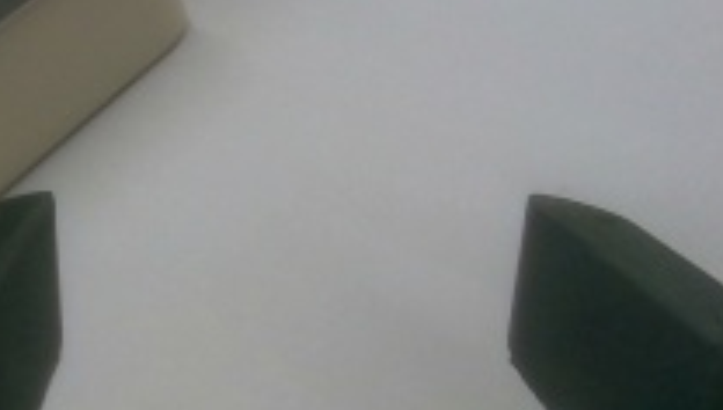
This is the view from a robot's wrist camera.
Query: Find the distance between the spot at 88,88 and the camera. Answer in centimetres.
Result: 35.0 centimeters
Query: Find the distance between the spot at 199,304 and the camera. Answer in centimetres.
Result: 27.4 centimeters
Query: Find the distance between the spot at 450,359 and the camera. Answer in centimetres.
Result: 24.3 centimeters
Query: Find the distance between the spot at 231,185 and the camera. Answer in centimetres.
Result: 31.2 centimeters
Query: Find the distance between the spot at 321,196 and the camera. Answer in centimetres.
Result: 29.8 centimeters
